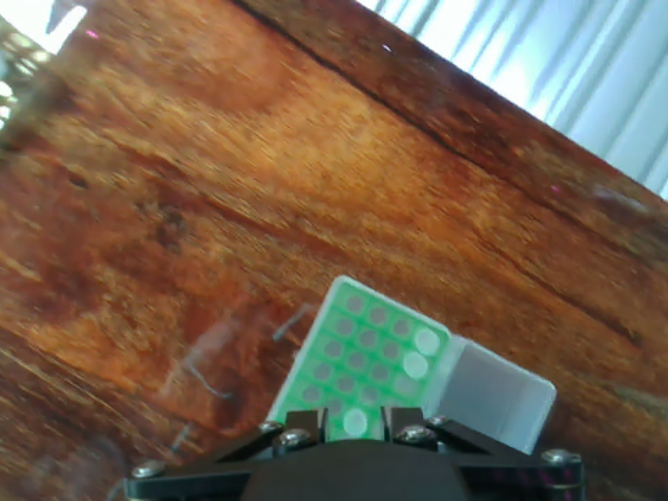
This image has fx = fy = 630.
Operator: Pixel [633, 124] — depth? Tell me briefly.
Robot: The camera is 535 mm from pixel [633, 124].
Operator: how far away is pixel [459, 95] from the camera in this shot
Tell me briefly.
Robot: Looks like 540 mm.
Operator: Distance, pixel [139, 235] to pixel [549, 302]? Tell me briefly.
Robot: 354 mm
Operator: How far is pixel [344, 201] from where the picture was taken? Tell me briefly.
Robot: Estimated at 540 mm.
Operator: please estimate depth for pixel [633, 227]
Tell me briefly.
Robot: The depth is 531 mm.
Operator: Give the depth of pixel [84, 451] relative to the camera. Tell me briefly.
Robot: Around 538 mm.
